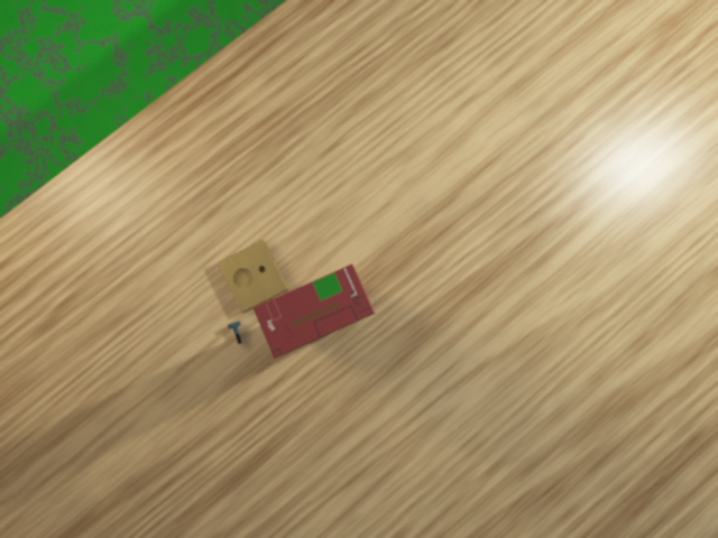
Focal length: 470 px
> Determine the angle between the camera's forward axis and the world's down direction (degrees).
Approximately 6°
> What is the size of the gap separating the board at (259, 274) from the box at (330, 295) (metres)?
Approximately 0.023 metres
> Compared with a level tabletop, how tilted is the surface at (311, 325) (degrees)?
Approximately 0°
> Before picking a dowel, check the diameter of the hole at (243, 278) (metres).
Approximately 0.022 metres
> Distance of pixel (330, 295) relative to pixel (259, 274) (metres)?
Approximately 0.218 metres
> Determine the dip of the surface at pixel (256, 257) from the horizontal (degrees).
Approximately 0°
